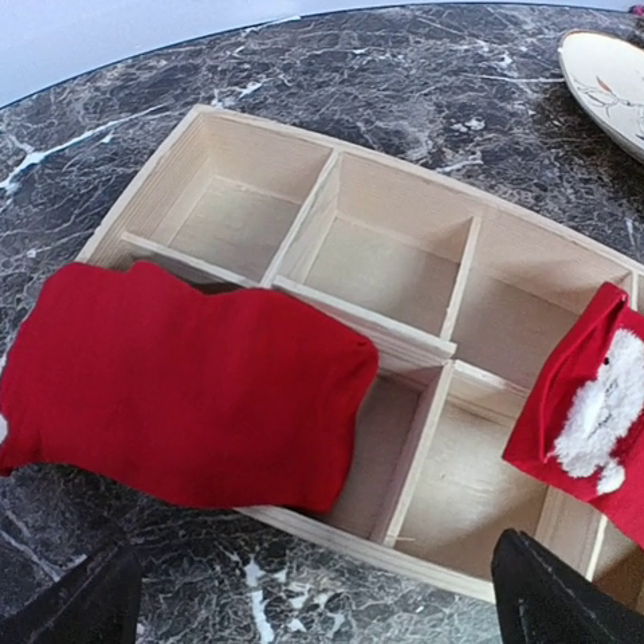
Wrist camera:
> To drop the patterned ceramic plate near [632, 93] out of the shot soonest, which way should the camera pan, left or right?
Left.
> To reach the patterned ceramic plate near [632, 93] from the image centre, should the gripper move towards or away from the image's left edge?
Away from.
